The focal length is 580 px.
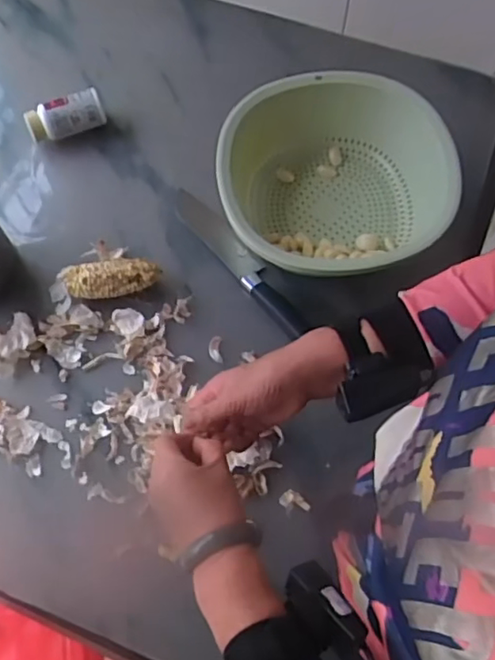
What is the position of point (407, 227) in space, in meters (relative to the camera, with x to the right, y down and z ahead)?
(0.213, -0.136, 0.790)

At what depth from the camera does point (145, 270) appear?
730mm

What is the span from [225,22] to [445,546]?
2.914ft

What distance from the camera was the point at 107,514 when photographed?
2.107ft

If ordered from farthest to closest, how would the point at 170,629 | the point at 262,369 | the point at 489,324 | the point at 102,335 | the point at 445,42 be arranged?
the point at 445,42
the point at 102,335
the point at 170,629
the point at 262,369
the point at 489,324

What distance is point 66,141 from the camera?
2.761 feet

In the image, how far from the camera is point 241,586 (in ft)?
1.361

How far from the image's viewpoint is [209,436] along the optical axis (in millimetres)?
532

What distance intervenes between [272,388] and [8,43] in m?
0.802

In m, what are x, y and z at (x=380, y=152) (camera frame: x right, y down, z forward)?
(0.185, -0.248, 0.832)

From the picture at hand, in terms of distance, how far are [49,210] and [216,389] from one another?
16.21 inches

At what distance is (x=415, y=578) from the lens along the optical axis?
0.285m

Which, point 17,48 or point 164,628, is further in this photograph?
point 17,48

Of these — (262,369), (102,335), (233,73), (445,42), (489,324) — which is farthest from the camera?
(445,42)

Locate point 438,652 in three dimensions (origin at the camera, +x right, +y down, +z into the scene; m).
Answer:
(0.083, 0.140, 0.249)

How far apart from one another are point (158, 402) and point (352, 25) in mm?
1169

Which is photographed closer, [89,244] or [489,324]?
[489,324]

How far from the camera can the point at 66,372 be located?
0.712 meters

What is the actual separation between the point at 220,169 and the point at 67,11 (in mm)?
510

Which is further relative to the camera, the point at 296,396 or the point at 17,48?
the point at 17,48

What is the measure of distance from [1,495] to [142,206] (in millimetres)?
416

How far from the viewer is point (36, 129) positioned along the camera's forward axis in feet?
2.711

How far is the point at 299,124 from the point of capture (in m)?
0.806
